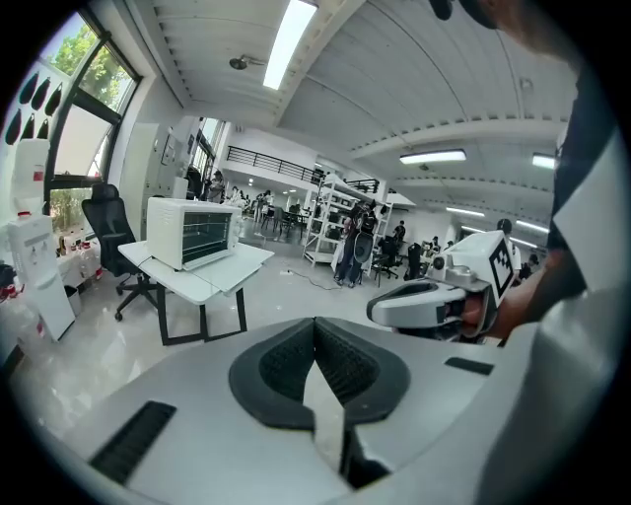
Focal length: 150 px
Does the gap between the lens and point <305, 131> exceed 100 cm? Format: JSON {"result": true}
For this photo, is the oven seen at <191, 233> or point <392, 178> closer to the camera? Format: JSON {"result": "oven seen at <191, 233>"}
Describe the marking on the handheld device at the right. It has a black and white square marker pattern on it.
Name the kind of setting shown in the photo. A large indoor workshop or office
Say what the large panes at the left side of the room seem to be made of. They seem to be made of clear glass set in dark frames.
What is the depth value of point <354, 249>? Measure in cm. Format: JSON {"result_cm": 235}
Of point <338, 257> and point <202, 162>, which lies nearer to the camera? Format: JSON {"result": "point <338, 257>"}
